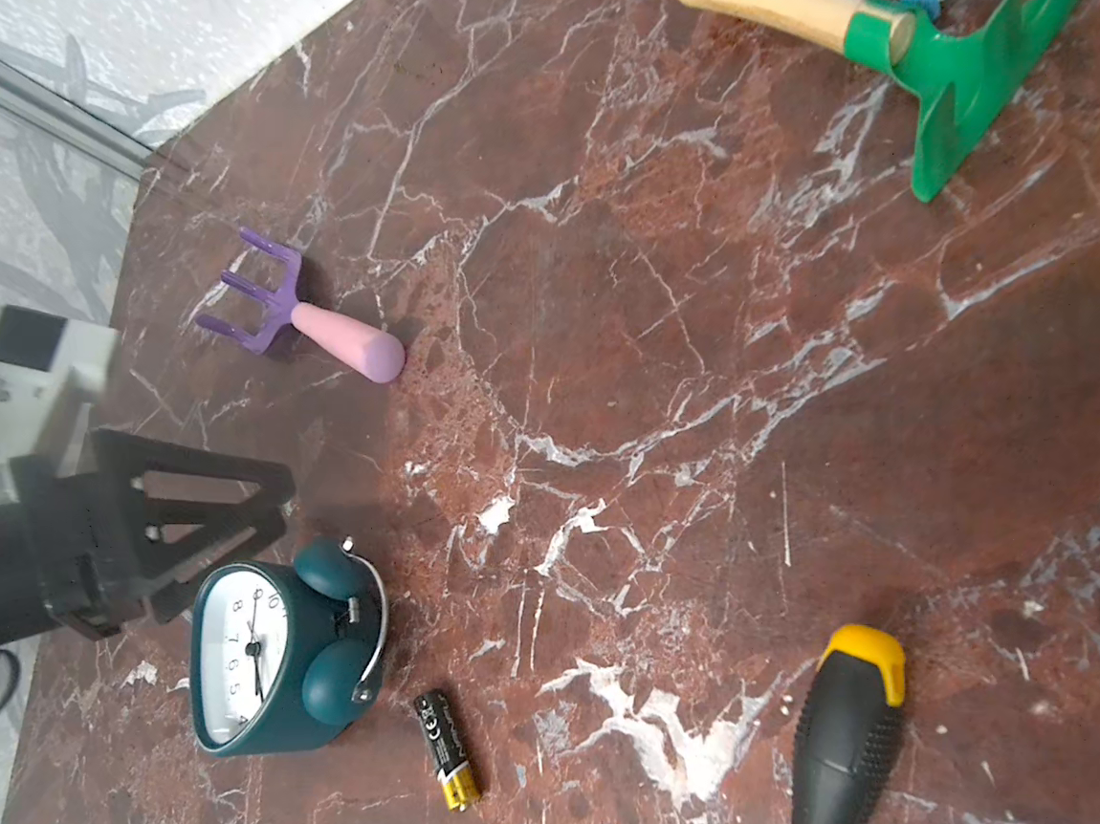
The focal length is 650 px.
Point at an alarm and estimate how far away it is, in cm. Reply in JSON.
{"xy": [290, 629], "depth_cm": 29.1}
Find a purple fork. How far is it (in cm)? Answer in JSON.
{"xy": [277, 302], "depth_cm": 43.3}
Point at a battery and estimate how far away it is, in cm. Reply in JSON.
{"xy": [430, 704], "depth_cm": 28.8}
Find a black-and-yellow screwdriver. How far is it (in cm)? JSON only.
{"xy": [845, 748], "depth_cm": 18.0}
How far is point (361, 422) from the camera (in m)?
0.376
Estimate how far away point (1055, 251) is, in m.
0.195
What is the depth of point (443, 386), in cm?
34.1
